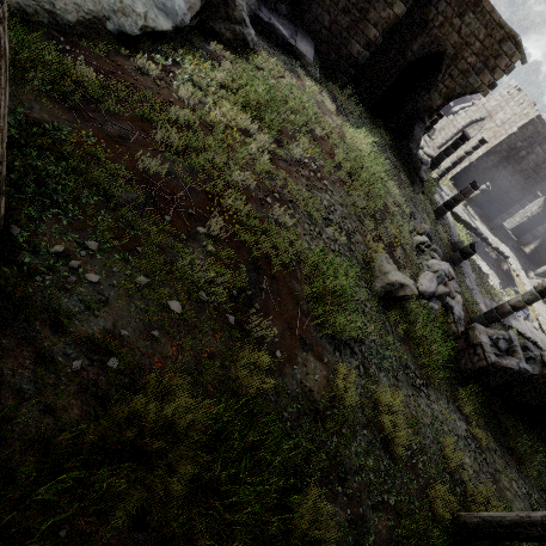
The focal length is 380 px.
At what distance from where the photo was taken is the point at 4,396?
268cm

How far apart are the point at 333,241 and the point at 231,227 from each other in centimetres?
345

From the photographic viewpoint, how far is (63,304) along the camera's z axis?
3335mm

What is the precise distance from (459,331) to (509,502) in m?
4.81

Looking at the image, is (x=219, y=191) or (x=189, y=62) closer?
(x=219, y=191)

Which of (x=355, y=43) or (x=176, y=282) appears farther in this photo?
(x=355, y=43)

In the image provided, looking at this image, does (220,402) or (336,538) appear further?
(336,538)

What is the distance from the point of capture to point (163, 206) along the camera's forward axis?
191 inches

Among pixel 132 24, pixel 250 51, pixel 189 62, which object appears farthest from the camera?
pixel 250 51

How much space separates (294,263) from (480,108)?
102 feet

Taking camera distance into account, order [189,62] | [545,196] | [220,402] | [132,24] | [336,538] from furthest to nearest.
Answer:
[545,196] > [189,62] > [132,24] > [336,538] > [220,402]

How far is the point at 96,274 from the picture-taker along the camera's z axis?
3694mm

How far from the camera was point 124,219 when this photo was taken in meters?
4.32

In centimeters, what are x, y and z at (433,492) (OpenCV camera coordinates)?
(293, 402, 665)

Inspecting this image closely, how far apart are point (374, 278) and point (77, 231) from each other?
22.0 ft

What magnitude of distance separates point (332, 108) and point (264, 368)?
11.1m

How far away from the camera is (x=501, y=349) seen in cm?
1085

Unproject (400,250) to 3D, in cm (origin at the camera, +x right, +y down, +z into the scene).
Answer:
(393, -69, 1147)

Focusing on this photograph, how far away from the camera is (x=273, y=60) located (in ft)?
40.2

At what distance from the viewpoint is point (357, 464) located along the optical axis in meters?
5.64

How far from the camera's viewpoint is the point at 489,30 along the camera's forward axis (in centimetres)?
1599

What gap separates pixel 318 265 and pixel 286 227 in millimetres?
889

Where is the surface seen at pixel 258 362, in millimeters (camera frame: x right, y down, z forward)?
(-165, 1101, 4672)
